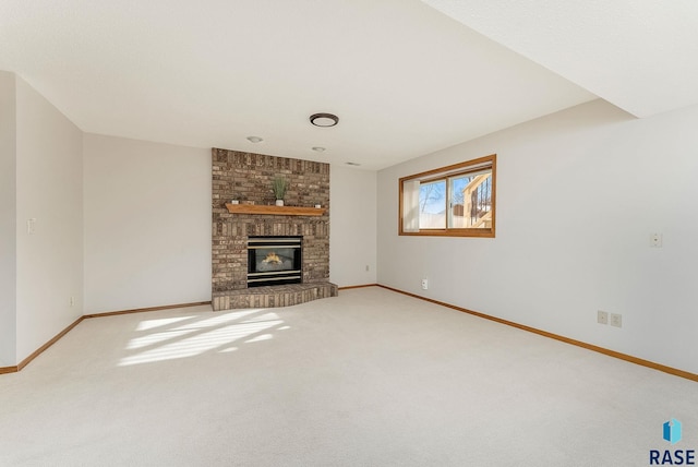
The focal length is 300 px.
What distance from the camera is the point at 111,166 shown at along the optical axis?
12.8 ft

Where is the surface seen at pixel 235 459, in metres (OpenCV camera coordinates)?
(-0.55, 1.09, 1.43)

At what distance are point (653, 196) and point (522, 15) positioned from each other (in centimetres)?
217

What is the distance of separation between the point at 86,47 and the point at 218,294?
10.2 feet

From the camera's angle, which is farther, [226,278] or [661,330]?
[226,278]

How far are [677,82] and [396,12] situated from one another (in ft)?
6.27

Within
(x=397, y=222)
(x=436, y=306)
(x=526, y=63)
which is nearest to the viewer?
(x=526, y=63)

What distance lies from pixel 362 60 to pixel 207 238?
352 cm

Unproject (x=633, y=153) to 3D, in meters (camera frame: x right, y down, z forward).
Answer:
(2.46, -0.69, 2.57)

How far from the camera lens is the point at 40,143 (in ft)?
9.00

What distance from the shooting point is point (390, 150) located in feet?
14.7

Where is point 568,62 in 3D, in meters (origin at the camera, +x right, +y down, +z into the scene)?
(1.27, -0.99, 1.72)

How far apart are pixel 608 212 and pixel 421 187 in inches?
109

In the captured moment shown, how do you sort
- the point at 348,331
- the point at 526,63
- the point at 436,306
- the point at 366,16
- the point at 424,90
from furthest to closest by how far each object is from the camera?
1. the point at 436,306
2. the point at 348,331
3. the point at 424,90
4. the point at 526,63
5. the point at 366,16

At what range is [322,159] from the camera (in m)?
5.14

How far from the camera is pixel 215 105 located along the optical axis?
291 cm

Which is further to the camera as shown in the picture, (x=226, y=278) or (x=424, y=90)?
(x=226, y=278)

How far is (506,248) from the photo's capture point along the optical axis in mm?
3572

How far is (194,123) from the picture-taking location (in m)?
3.43

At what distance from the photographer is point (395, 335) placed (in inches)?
124

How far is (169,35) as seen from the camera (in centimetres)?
185

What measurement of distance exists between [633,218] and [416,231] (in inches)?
113
